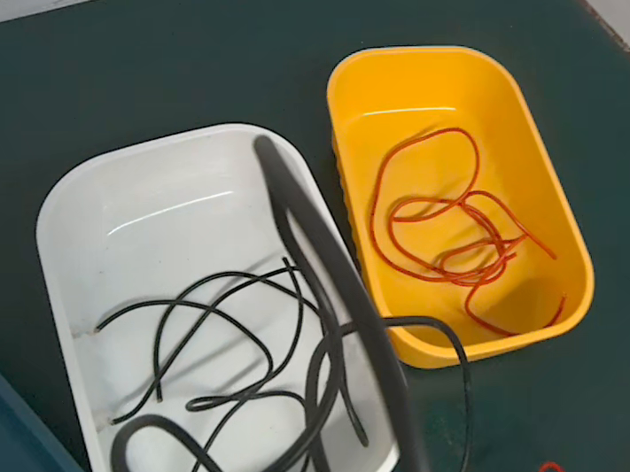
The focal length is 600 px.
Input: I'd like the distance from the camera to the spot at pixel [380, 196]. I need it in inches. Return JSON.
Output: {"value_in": 19.3}
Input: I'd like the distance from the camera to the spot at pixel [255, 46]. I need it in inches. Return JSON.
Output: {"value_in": 22.0}
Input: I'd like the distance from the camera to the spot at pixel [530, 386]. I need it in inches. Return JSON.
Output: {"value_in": 17.0}
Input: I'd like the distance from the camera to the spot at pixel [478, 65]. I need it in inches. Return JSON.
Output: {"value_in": 19.4}
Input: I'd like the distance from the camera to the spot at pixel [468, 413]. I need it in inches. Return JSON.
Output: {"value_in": 16.4}
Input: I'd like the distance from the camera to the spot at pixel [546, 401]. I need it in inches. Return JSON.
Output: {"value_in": 16.8}
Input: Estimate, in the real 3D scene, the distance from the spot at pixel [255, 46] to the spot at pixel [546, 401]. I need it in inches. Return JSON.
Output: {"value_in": 15.0}
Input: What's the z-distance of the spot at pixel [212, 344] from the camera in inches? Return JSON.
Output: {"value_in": 16.9}
